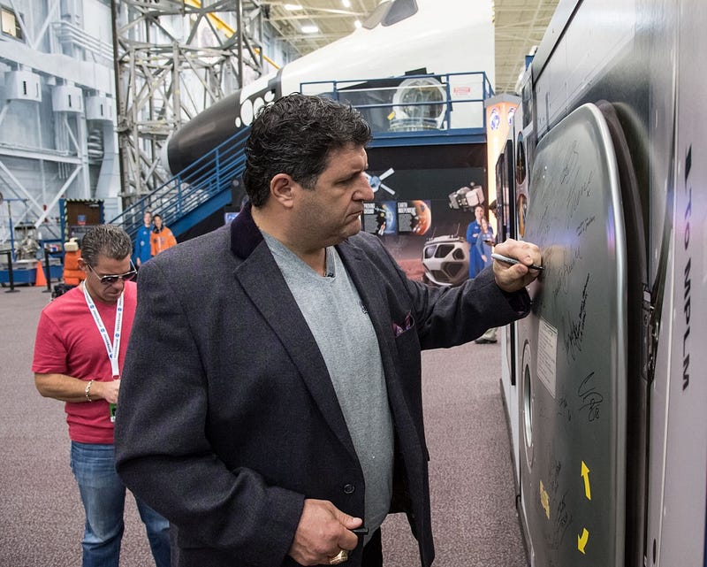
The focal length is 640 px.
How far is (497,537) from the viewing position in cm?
291

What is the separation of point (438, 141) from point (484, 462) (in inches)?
215

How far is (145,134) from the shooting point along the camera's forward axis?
14.2 meters

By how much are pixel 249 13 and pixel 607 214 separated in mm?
16893

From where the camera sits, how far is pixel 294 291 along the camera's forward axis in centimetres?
133

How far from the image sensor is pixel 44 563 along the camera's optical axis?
2865mm

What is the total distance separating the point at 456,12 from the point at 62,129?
34.8 feet

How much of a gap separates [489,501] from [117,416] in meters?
2.49

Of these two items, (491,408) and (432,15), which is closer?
(491,408)

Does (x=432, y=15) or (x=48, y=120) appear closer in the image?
(x=432, y=15)

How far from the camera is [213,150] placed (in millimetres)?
9625

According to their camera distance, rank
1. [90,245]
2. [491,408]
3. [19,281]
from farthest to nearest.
[19,281] → [491,408] → [90,245]

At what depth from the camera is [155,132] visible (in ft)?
44.6

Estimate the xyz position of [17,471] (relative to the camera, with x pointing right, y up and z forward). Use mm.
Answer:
(-2056, -1151, 3896)

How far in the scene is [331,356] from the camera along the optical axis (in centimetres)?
130

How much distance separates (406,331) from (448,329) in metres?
0.16

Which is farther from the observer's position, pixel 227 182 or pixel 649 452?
pixel 227 182

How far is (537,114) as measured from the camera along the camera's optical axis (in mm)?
1742

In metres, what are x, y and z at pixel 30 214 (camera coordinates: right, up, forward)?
(-7.36, 1.57, 14.52)

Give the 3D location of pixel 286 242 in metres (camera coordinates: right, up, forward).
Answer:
(-0.14, 0.09, 1.35)

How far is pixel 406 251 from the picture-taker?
8906 millimetres

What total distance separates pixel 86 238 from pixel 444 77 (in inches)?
290

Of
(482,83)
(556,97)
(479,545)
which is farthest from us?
(482,83)
